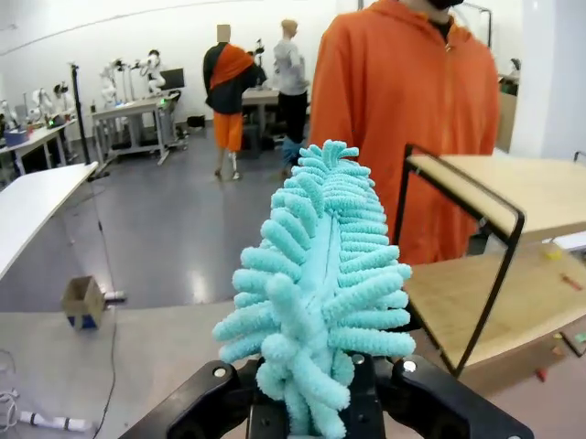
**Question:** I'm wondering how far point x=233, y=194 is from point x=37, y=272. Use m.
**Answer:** 2.18 m

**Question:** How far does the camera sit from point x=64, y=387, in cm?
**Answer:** 132 cm

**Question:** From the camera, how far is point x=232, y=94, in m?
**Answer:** 3.48 m

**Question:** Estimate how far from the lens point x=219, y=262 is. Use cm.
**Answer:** 247 cm

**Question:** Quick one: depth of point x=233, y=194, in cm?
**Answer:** 357 cm

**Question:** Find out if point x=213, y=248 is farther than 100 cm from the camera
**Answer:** yep

